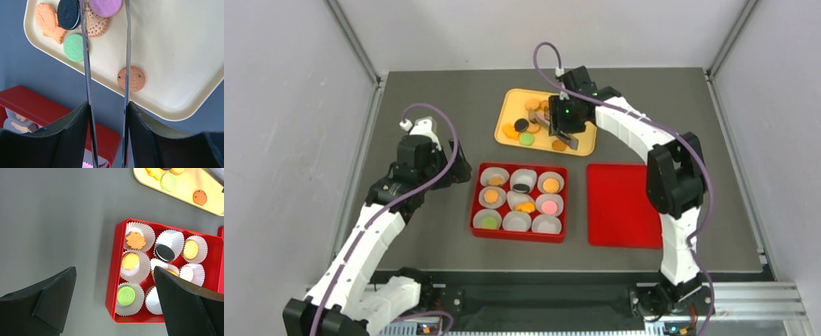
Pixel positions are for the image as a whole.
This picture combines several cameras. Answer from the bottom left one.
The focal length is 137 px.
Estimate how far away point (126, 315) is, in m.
0.293
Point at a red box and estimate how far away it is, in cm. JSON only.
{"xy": [119, 238], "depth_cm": 27.1}
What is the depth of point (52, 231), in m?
0.273
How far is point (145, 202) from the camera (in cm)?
32.5
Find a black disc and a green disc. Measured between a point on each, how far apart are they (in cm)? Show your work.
Black disc: pixel (165, 253), depth: about 31.4 cm
Green disc: pixel (126, 295), depth: about 30.9 cm
Difference in the image plane: about 13.1 cm
Depth difference = 31.4 - 30.9 = 0.5 cm
Total distance = sqrt(difference in the image plane^2 + depth difference^2) = sqrt(13.1^2 + 0.5^2) = 13.1 cm
